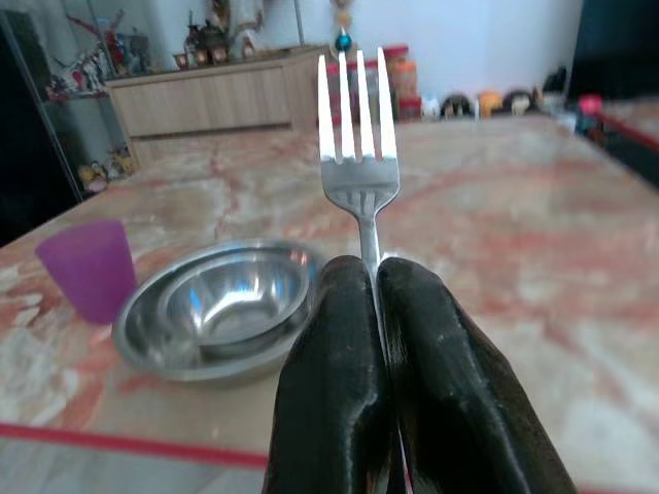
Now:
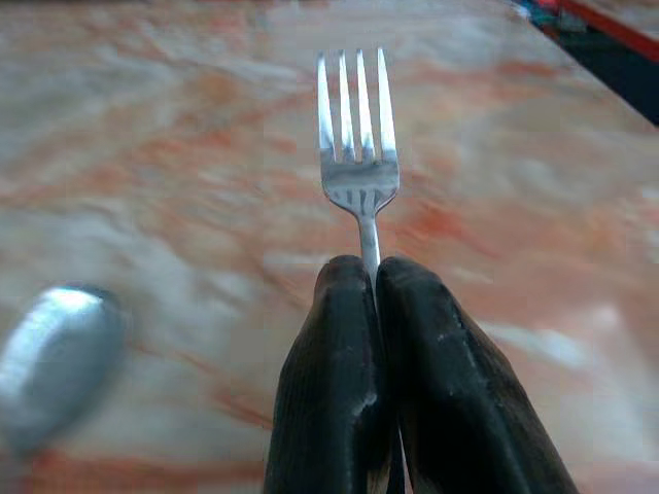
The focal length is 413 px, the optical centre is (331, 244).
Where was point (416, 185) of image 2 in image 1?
[517, 224]
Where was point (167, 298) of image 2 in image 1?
hidden
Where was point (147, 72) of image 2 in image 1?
hidden
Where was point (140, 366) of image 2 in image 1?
hidden
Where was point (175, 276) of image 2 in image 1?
hidden
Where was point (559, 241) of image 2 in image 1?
[596, 245]
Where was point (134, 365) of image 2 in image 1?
hidden
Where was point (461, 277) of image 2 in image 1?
[548, 257]
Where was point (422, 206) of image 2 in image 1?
[523, 232]
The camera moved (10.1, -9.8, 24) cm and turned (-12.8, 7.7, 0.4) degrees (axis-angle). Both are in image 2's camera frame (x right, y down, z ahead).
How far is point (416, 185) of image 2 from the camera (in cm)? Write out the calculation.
Match in image 1: (517, 224)
Lens distortion: small
Without the rotation = (517, 224) rotated by (12.8, -7.7, -0.4) degrees = (458, 131)
Parallax in y = 131 - 185 = -54 px
Pixels from centre = 131 - 244 = -113 px
Depth = (focal length × move down - pixels from centre × move ahead) / parallax = (413 × (-9.8) - (-113) × 24) / (-54) = (-4047.4 - (-2712)) / (-54) = -1335.4 / (-54) = 24.7 cm
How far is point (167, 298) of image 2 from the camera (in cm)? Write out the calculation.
Match in image 1: hidden, so can't triangulate
Depth ≈ 18.5 cm
